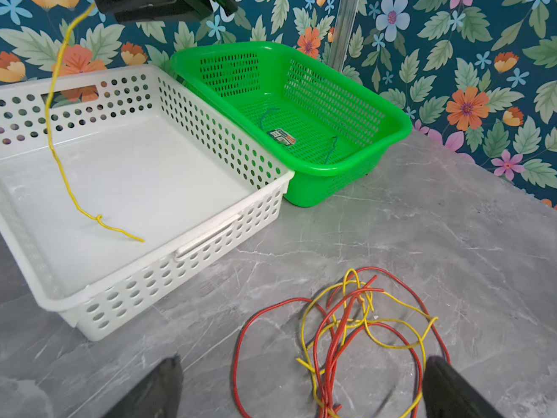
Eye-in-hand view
In this image, how far are the gripper's fingertips from the white basket at column 179, row 179? Measure in m. Just the number.
Answer: 0.385
